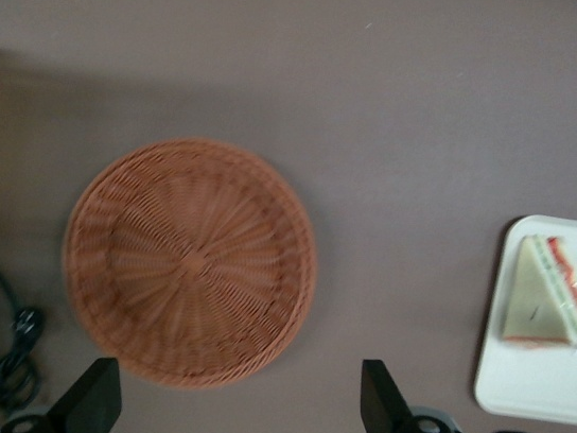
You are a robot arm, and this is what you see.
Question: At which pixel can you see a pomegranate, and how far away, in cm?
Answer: Pomegranate not visible

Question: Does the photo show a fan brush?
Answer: No

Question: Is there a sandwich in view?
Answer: Yes

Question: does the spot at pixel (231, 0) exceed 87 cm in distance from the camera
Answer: No

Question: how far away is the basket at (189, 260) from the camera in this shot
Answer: Around 51 cm

